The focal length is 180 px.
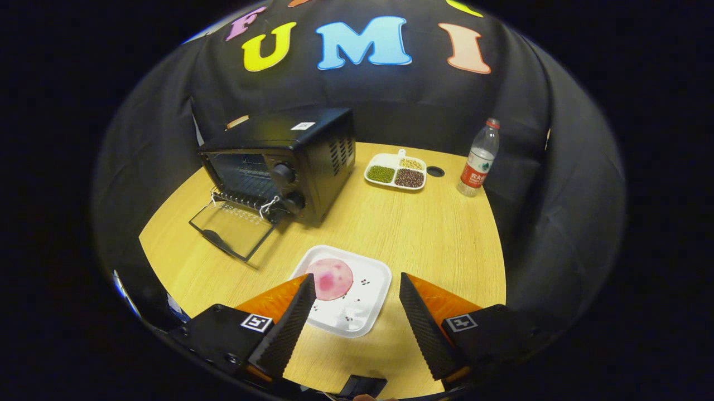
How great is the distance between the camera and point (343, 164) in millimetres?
379

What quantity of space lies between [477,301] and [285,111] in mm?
900

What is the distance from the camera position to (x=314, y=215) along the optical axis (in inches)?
12.78

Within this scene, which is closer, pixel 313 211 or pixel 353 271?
pixel 353 271

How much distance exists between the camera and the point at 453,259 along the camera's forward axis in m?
0.265

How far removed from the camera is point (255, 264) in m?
0.268

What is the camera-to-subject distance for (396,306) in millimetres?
214

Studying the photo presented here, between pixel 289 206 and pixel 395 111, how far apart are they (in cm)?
51.5

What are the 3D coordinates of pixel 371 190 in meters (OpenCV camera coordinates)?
(0.023, -0.034, 0.419)

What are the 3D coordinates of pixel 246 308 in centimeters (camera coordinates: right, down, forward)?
(-6.8, 7.2, 7.0)

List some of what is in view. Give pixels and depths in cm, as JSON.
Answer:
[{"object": "toaster oven", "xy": [290, 161], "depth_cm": 23.6}, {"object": "white tray", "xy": [357, 317], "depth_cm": 20.2}, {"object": "table", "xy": [424, 234], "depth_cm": 31.4}]

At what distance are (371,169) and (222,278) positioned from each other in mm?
458

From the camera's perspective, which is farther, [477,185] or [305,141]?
[477,185]

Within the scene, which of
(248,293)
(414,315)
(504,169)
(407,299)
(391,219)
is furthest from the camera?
(504,169)

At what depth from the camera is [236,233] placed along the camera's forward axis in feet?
1.068

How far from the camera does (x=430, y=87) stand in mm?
445

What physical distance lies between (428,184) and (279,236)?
0.368 m

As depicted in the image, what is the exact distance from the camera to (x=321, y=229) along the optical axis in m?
0.335
